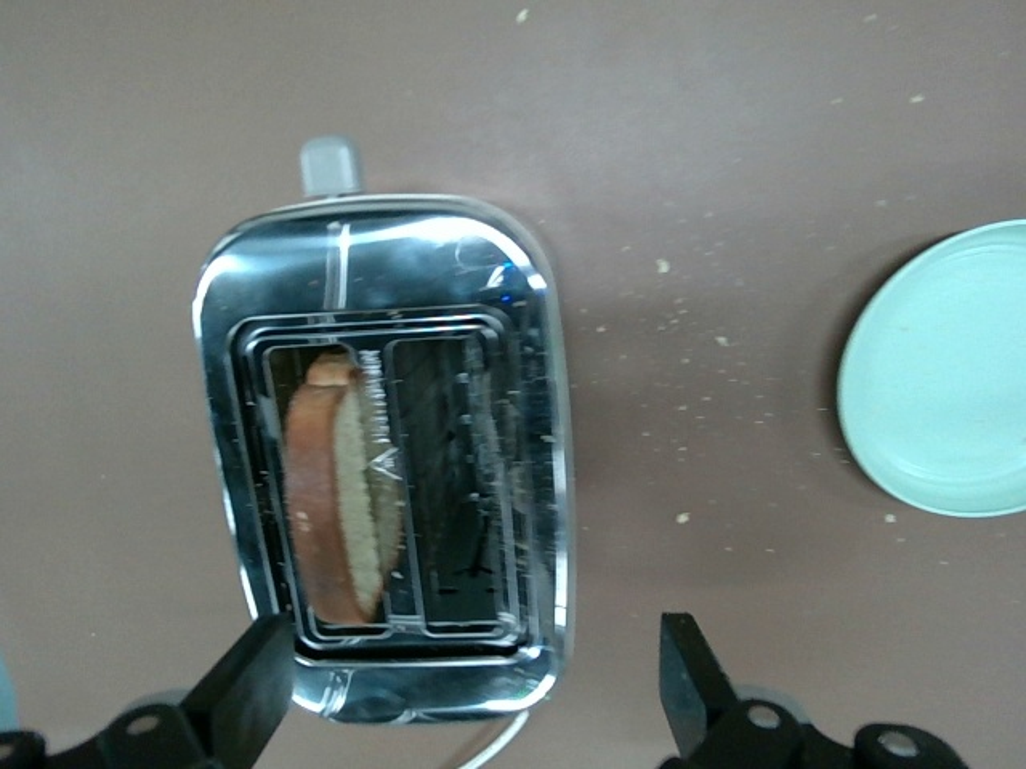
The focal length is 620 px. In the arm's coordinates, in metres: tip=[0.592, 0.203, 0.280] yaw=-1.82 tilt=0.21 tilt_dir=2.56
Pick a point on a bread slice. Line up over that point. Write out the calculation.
Bread slice: pixel (343, 519)
Where the gripper would land: (509, 471)
Gap right in the image: about -0.061 m
Gap up in the image: about -0.007 m
Image right, in the arm's axes = (cos(yaw), sin(yaw)) = (cos(-1.82), sin(-1.82)) = (-0.247, -0.969)
Image up, in the arm's axes = (-sin(yaw), cos(yaw)) = (0.969, -0.247)
Move = gap right * image right + gap up * image up = -0.061 * (-0.247, -0.969) + (-0.007) * (0.969, -0.247) = (0.008, 0.061) m
Goal = tip + move = (0.592, 0.203) + (0.008, 0.061) = (0.600, 0.264) m
Length of the move = sqrt(0.008^2 + 0.061^2) = 0.062 m
Lined up before moving (within 0.02 m)? 0.062 >= 0.02, so no
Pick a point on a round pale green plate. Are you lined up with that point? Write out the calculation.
Round pale green plate: pixel (932, 383)
Where the gripper would land: (509, 471)
Gap right in the image: about 0.273 m
Gap up in the image: about -0.014 m (measured in the arm's xy plane; from this camera angle, the point appears above the landing spot)
Image right, in the arm's axes = (cos(yaw), sin(yaw)) = (cos(-1.82), sin(-1.82)) = (-0.247, -0.969)
Image up, in the arm's axes = (-sin(yaw), cos(yaw)) = (0.969, -0.247)
Move = gap right * image right + gap up * image up = 0.273 * (-0.247, -0.969) + (-0.014) * (0.969, -0.247) = (-0.081, -0.261) m
Goal = tip + move = (0.592, 0.203) + (-0.081, -0.261) = (0.511, -0.058) m
Length of the move = sqrt((-0.081)^2 + (-0.261)^2) = 0.273 m
Lined up (within 0.02 m)? 0.273 >= 0.02, so no
